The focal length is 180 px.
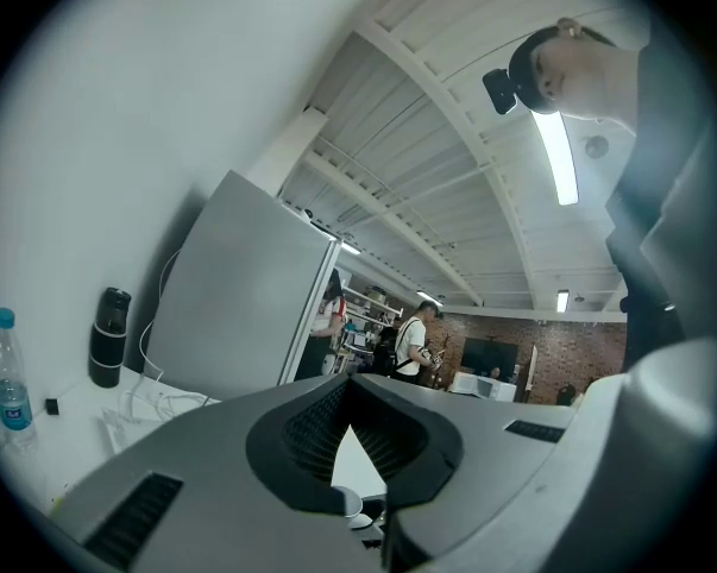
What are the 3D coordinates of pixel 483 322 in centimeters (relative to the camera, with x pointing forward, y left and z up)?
(439.1, -343.4, -101.4)

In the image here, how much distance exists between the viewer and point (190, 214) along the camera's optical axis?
1.726 ft

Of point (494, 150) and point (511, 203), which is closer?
point (494, 150)

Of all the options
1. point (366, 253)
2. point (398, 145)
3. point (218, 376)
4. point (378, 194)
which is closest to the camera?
point (218, 376)

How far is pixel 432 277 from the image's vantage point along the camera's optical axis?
4356 mm

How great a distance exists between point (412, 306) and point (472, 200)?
12.301 ft

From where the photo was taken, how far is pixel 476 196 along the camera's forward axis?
5.747 feet

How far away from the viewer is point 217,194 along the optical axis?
0.439 metres

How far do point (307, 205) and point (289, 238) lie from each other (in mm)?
2813

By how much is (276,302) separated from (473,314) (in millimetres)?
5380

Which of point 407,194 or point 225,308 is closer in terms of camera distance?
point 225,308

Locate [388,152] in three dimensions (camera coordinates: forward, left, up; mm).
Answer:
(1627, -328, 1417)

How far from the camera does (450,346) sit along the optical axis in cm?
483.0

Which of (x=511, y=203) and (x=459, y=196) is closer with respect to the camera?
(x=511, y=203)

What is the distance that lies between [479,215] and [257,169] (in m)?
2.485

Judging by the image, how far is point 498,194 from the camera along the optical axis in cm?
138.1

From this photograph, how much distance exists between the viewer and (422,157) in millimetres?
1553

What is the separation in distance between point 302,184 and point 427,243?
2317 millimetres

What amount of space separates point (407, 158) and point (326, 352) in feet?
6.997

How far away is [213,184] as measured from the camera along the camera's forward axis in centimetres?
59.2

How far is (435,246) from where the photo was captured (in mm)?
3057

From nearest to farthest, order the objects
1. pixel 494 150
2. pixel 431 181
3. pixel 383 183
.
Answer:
1. pixel 494 150
2. pixel 431 181
3. pixel 383 183

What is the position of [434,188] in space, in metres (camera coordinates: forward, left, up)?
(1.610, -0.778, 0.987)
